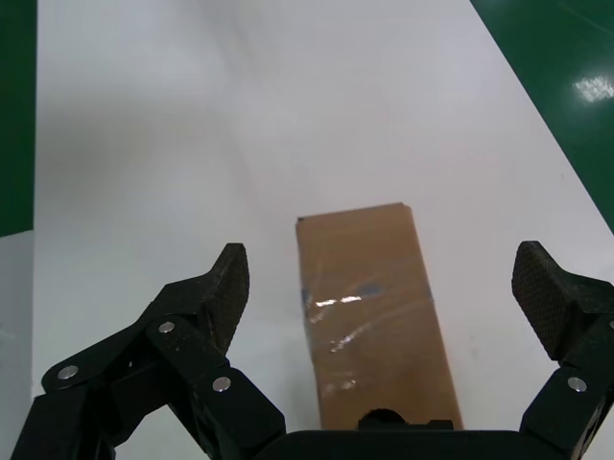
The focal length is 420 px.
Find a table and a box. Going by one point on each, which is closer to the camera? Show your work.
Table: at (188, 125), depth ≈ 50.3 cm
Box: at (373, 308), depth ≈ 16.6 cm
Depths: 16.6 < 50.3
Answer: box
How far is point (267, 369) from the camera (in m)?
0.392
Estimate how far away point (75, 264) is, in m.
0.431
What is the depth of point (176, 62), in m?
0.543
